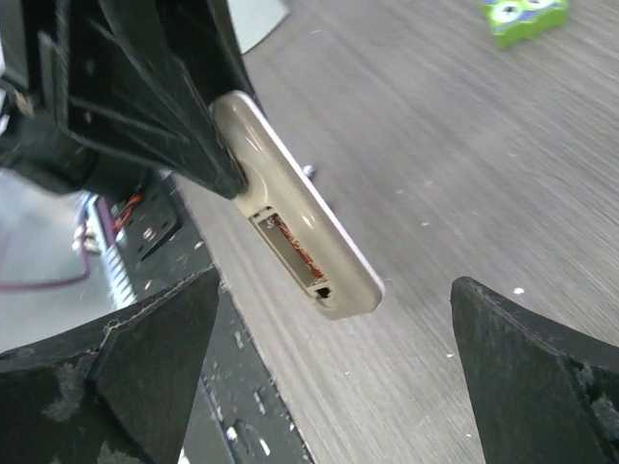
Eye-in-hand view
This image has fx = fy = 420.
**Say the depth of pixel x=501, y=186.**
about 28.4 cm

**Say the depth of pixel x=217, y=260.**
about 40.7 cm

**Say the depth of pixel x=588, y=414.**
about 6.3 cm

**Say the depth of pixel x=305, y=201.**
about 20.3 cm

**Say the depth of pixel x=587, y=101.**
about 26.8 cm

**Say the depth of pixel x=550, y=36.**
about 29.2 cm

